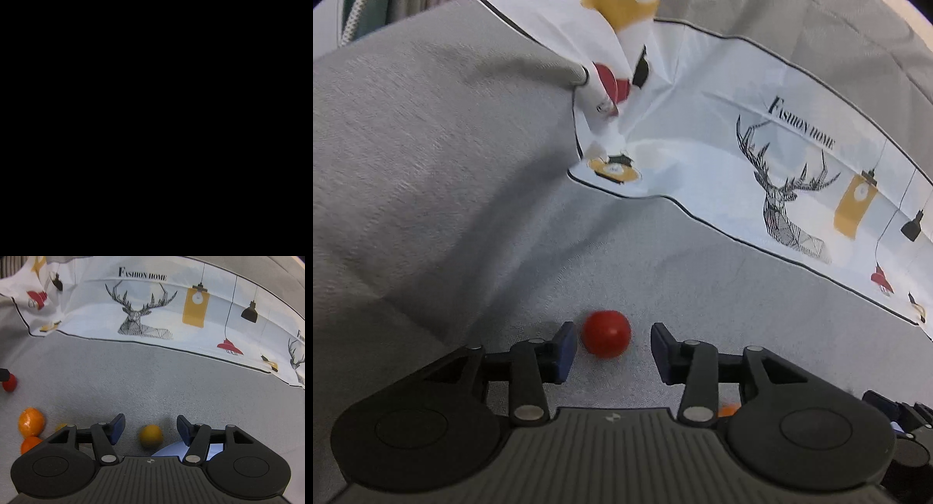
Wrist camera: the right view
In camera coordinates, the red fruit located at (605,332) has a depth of 17.3 centimetres.
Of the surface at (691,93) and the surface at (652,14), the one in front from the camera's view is the surface at (652,14).
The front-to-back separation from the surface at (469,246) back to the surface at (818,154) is 20.1 centimetres.
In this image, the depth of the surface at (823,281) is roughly 29.1 centimetres.
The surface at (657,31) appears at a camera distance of 28.1 centimetres.
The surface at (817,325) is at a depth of 24.8 centimetres.
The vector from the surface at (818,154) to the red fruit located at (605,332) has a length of 39.6 centimetres.
